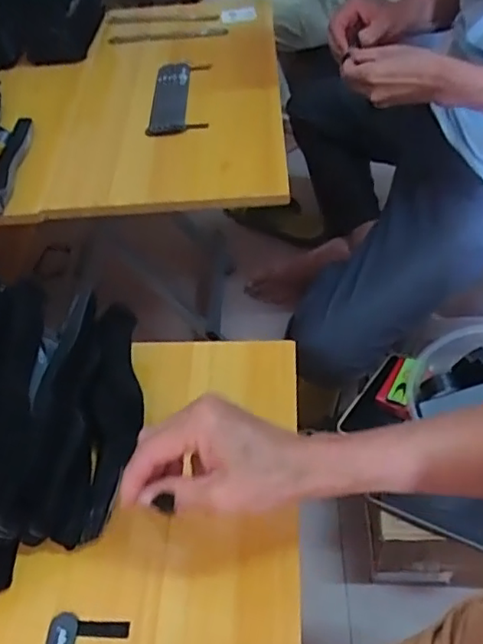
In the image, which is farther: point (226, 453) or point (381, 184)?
point (381, 184)

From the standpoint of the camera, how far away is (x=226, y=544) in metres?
0.42

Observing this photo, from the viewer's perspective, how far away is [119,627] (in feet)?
1.28

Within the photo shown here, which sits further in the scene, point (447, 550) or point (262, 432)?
point (447, 550)

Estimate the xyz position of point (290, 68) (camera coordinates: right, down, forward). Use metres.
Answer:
(0.119, -0.617, 1.461)

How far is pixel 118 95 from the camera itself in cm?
102.1

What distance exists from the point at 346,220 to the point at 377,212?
0.06m

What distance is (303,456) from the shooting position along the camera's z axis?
0.34 m

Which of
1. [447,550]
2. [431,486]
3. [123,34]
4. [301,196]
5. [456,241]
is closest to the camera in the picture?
[431,486]

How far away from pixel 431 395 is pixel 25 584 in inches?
22.28

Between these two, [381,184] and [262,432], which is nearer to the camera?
[262,432]

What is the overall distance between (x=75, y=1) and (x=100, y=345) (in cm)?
68.5

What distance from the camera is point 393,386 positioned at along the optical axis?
0.84 m

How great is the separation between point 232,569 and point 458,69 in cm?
66.7

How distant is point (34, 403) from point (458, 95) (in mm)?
658

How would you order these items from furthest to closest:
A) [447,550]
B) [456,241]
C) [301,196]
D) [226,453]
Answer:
[301,196] → [456,241] → [447,550] → [226,453]

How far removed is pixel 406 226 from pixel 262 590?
605mm

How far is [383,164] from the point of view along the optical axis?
113.2 cm

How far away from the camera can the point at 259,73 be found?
118.2cm

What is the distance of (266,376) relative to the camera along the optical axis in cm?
56.1

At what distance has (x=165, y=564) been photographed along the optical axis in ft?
1.35

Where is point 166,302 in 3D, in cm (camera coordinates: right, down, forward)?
(-15.0, -3.9, 118.2)

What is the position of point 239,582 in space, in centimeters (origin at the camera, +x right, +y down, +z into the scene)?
(-0.2, 18.1, 40.7)
